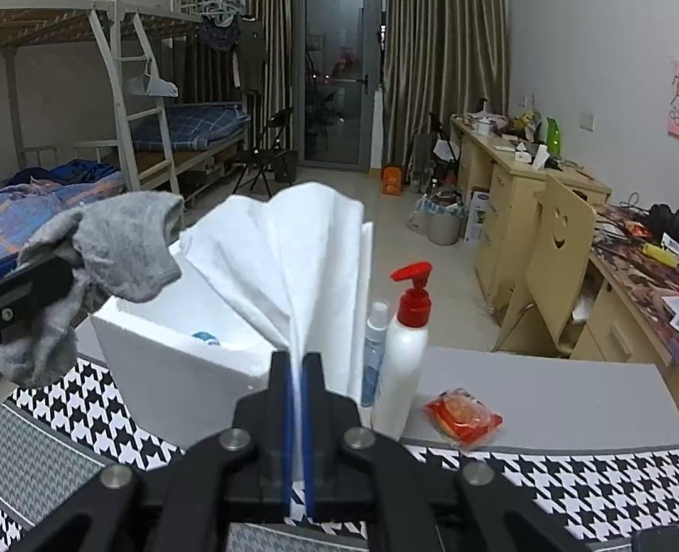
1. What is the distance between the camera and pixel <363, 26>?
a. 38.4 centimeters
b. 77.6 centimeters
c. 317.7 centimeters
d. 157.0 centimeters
c. 317.7 centimeters
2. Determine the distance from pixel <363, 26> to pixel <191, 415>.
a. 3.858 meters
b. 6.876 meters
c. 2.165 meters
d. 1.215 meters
a. 3.858 meters
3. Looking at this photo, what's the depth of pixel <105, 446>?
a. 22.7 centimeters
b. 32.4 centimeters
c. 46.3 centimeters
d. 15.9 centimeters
b. 32.4 centimeters
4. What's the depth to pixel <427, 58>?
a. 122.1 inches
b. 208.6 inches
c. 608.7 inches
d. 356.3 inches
a. 122.1 inches
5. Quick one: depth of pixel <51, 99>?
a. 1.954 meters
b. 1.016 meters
a. 1.954 meters
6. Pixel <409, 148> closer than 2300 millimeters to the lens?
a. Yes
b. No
b. No
